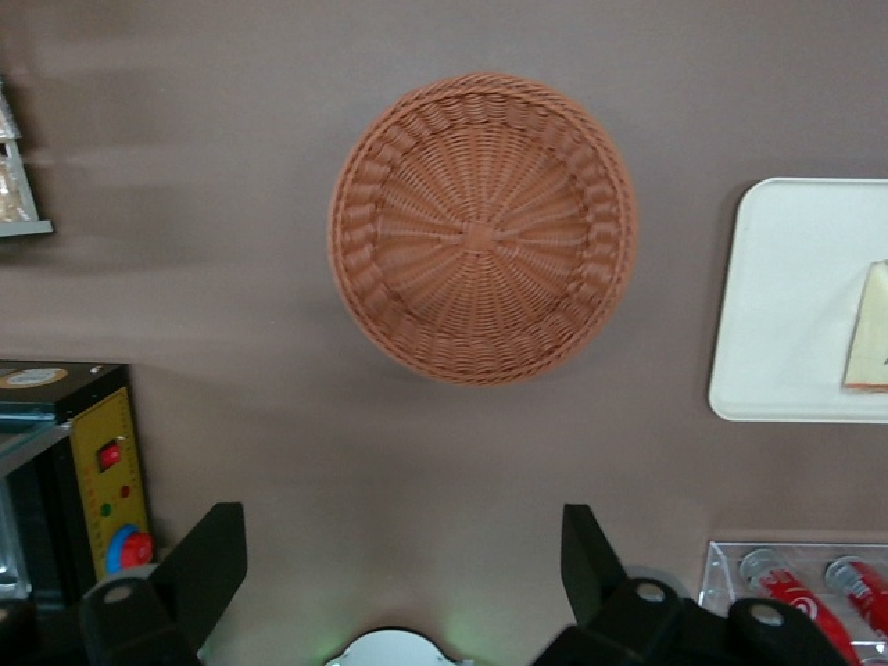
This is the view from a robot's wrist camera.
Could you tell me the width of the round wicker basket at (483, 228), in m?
0.287
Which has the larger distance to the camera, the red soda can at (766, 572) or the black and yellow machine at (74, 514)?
red soda can
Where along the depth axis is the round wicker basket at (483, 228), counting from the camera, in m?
0.553
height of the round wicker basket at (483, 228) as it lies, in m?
0.061
